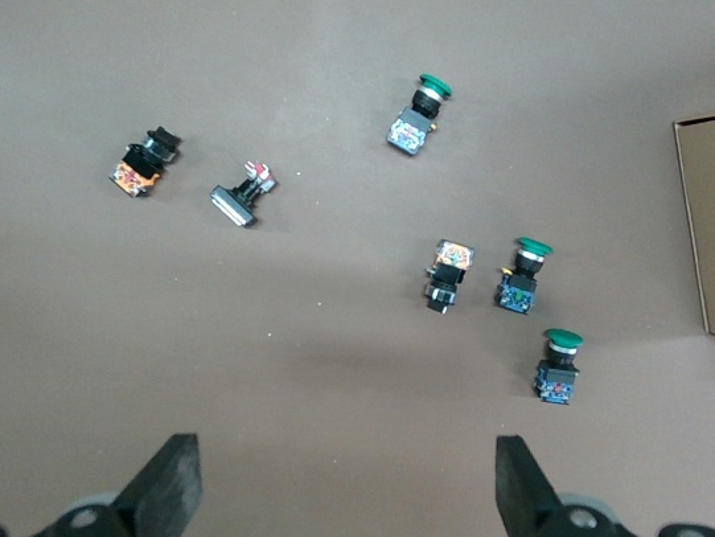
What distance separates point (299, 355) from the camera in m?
0.585

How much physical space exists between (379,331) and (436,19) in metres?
0.339

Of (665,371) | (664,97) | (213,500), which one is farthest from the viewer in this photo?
(213,500)

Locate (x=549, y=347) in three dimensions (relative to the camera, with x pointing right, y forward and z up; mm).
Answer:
(215, 566, -88)

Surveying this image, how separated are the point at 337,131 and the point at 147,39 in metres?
0.222

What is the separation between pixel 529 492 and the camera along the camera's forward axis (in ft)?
0.378

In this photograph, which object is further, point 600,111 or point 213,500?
point 213,500

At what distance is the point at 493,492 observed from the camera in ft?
1.978

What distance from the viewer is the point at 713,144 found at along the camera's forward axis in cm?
48.4

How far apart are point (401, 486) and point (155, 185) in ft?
1.456

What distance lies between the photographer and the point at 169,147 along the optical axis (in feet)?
1.765

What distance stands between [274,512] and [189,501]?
52.4cm

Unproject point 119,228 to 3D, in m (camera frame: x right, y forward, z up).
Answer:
(-0.262, 0.569, 0.045)

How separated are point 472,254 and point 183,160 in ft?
1.088

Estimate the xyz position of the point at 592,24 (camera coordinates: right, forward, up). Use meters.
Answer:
(0.246, 0.523, 0.256)

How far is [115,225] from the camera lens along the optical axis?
1.868ft

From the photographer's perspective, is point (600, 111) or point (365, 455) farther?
point (365, 455)

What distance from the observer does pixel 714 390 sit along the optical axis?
577 mm

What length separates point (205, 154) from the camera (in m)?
0.555

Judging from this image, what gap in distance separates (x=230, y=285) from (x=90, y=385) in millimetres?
206

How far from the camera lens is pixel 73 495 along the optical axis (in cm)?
61.9

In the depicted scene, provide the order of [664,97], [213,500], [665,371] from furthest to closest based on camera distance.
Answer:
[213,500] > [665,371] > [664,97]
